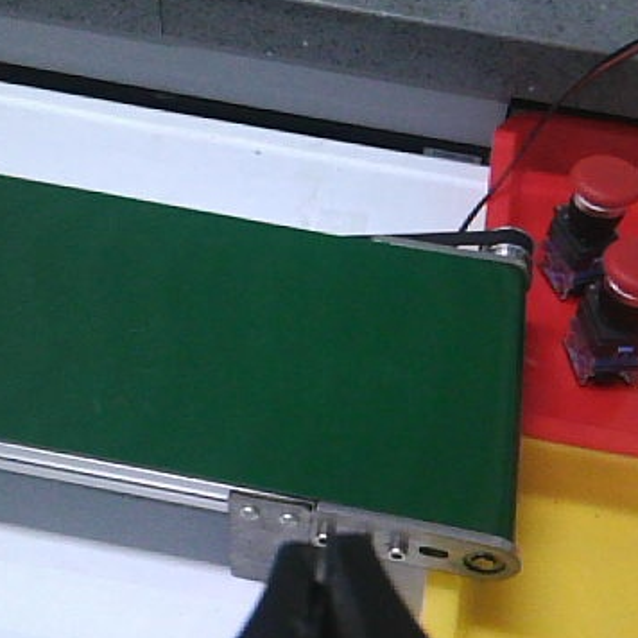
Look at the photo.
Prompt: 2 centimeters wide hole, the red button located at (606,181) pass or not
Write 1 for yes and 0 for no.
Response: 0

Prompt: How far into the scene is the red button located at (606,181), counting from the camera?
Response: approximately 45.7 centimeters

